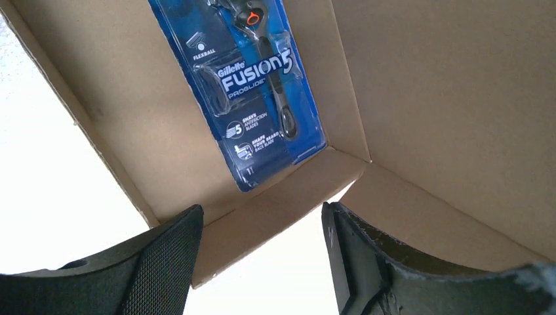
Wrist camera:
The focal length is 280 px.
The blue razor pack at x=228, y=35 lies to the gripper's left.
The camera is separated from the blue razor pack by 22.6 centimeters.
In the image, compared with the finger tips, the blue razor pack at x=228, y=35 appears higher.
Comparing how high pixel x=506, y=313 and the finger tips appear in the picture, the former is lower.
